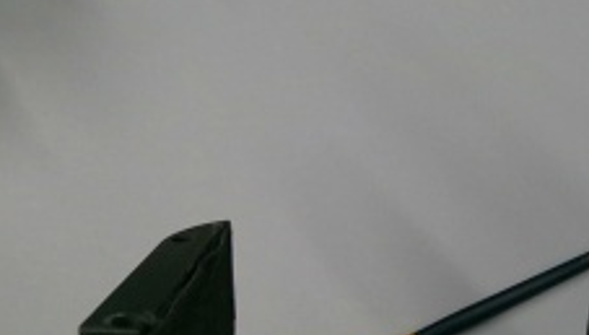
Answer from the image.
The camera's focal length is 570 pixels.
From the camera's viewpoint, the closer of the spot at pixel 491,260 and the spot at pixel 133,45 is the spot at pixel 491,260.
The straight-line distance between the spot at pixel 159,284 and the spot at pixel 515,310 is 17 cm.
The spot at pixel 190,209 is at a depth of 26 cm.
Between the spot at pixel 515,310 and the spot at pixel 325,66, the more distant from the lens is the spot at pixel 325,66.
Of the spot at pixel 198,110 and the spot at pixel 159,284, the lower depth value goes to the spot at pixel 159,284.
